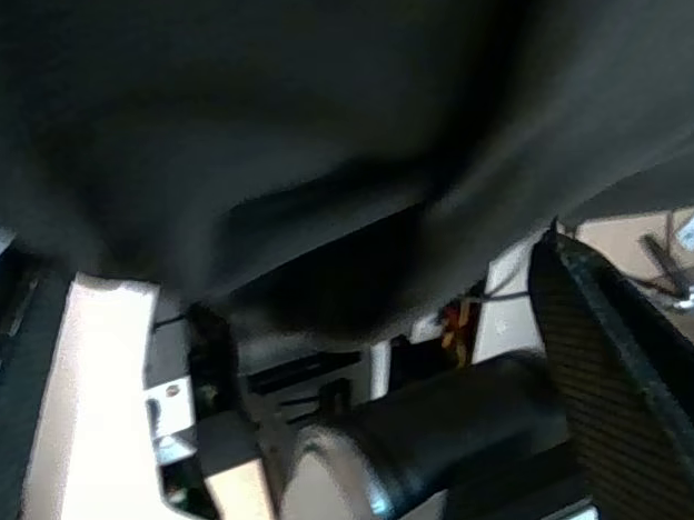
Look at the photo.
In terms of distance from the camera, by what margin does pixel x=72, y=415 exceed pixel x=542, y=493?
15cm

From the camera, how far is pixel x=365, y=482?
40cm

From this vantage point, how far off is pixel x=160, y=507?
61cm

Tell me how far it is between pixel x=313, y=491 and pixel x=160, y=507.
23cm

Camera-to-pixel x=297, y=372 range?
66cm

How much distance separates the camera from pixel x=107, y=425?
54cm

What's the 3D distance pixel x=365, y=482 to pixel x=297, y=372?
26cm

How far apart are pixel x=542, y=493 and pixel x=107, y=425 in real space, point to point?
33cm

